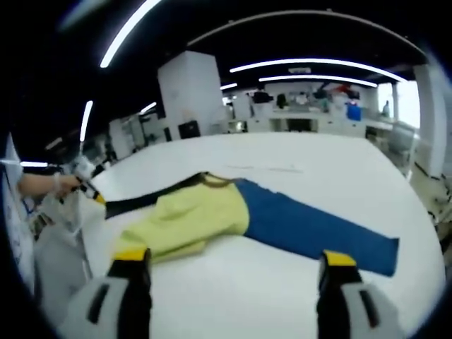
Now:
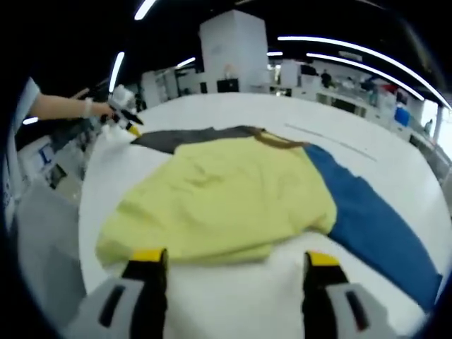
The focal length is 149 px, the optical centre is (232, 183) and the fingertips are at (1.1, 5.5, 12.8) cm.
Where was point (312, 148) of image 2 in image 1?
[241, 182]
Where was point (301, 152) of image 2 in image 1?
[233, 187]
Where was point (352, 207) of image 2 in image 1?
[265, 214]
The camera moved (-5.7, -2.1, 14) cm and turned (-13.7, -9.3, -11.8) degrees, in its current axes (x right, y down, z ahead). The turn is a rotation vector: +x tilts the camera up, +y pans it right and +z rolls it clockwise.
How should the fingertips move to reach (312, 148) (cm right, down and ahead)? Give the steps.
Same point in image 1: (241, 182)
Lens distortion: too large to triangulate
Estimated depth ≈ 26.5 cm
Right of the camera ≈ 16.2 cm
Down from the camera ≈ -7.0 cm
Offset = (right, down, depth) - fingertips = (16.2, -7.0, 26.5) - (1.1, 5.5, 12.8) = (15.1, -12.5, 13.7) cm
Would the fingertips close on that exact spot? no
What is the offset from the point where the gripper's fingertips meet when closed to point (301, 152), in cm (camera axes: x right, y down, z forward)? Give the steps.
Same point in image 1: (233, 187)
Lens distortion: too large to triangulate
Estimated depth ≈ 25.8 cm
Right of the camera ≈ 13.2 cm
Down from the camera ≈ -5.8 cm
Offset = (right, down, depth) - fingertips = (13.2, -5.8, 25.8) - (1.1, 5.5, 12.8) = (12.1, -11.3, 13.0) cm
Would the fingertips close on that exact spot? no
